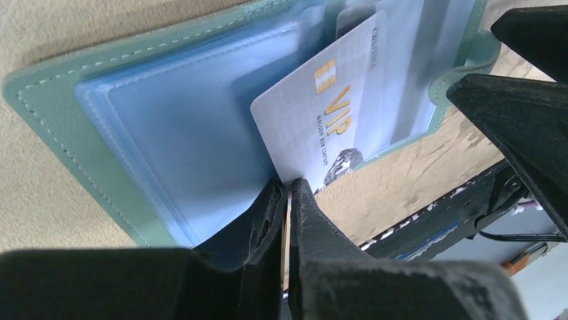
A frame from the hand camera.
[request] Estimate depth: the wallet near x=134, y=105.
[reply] 4 inches.
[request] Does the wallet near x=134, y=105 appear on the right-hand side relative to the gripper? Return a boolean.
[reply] False
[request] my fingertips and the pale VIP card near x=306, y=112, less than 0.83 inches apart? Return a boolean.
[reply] False
